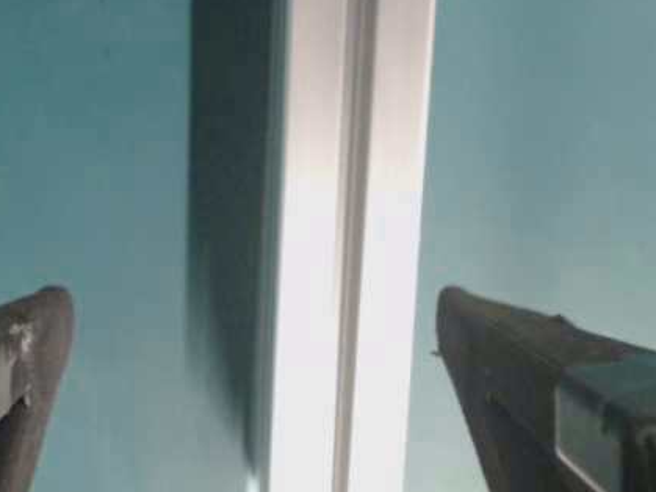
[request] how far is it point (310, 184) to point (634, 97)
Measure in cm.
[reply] It comes to 10.8 centimeters.
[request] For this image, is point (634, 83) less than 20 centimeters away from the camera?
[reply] no
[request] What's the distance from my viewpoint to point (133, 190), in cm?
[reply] Estimated at 27.3 centimeters.
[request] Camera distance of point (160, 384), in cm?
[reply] Maybe 28.5 centimeters.
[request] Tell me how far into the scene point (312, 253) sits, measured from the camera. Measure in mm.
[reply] Close to 223 millimeters.
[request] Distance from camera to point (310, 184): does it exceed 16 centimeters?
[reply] yes
